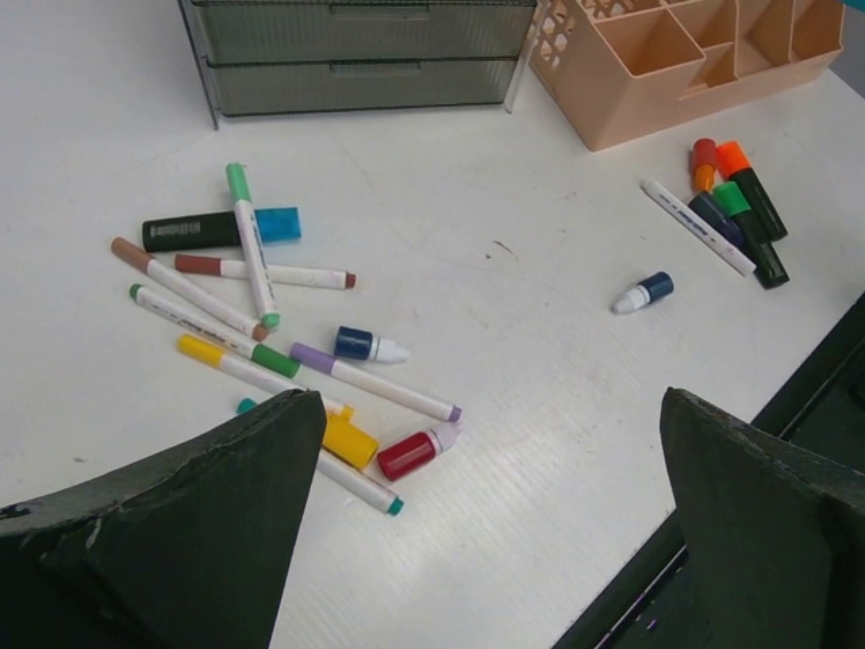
Quick one, camera's view: which side of the small blue cap at (277, 219) is farther from the gripper, left or right?
[1] right
[2] left
[2] left

To make more packing room between the gripper and the small blue cap at (277, 219), which direction should the small blue cap at (277, 219) be pushed, as seen from the camera, left or right?
[1] right
[2] left
[2] left

